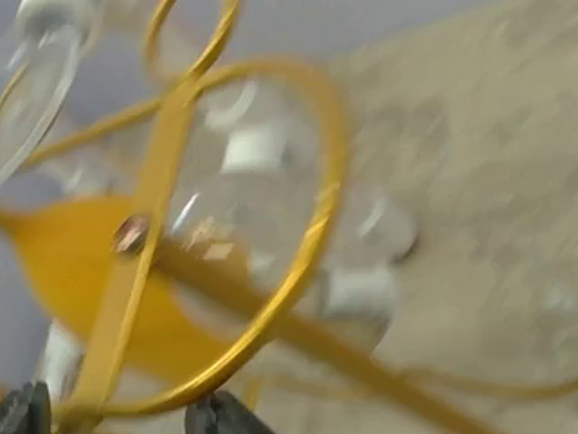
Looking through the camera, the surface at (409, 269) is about 55cm away.
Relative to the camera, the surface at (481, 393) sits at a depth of 47cm.
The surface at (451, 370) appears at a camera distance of 49cm.
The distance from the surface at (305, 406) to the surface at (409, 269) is 12cm.
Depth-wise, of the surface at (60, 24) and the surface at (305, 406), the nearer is the surface at (60, 24).
